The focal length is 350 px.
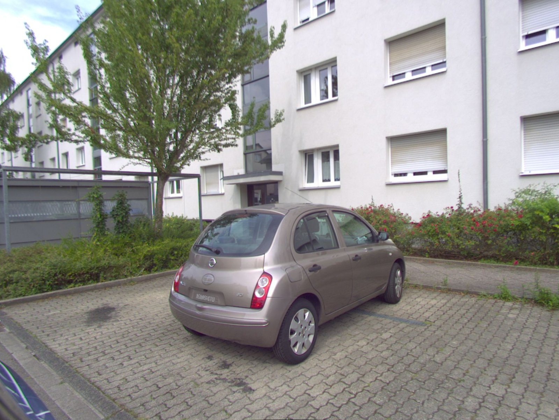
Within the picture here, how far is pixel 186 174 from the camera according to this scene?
9.79m

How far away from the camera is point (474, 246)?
7.76m

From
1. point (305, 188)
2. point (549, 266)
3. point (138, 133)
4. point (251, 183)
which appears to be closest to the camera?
point (549, 266)

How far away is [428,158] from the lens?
382 inches

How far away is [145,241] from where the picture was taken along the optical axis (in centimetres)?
847

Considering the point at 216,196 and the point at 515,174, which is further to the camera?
the point at 216,196

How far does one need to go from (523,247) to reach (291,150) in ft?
26.1

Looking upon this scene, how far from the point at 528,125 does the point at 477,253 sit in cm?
336

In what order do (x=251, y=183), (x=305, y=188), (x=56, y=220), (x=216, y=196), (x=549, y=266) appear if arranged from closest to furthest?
(x=549, y=266)
(x=56, y=220)
(x=305, y=188)
(x=251, y=183)
(x=216, y=196)

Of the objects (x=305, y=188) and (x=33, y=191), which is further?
(x=305, y=188)

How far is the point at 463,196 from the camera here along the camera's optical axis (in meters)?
7.49

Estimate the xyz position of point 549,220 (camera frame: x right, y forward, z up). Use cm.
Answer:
(518, 650, -19)

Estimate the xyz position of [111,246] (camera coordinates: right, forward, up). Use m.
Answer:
(-3.68, 7.78, -0.77)

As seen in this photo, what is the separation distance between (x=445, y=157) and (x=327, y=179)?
405 cm

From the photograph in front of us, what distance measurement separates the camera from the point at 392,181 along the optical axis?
10439 mm

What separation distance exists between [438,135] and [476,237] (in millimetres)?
3390

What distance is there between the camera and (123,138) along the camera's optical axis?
7.90 metres

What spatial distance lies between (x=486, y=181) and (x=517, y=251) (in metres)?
2.22

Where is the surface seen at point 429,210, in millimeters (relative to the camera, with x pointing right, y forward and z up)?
(4149, 9459, -18)

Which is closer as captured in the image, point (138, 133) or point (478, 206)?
point (138, 133)

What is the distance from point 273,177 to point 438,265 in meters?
6.86

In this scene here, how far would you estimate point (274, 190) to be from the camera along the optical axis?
53.4 feet

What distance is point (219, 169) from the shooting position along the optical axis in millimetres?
16040
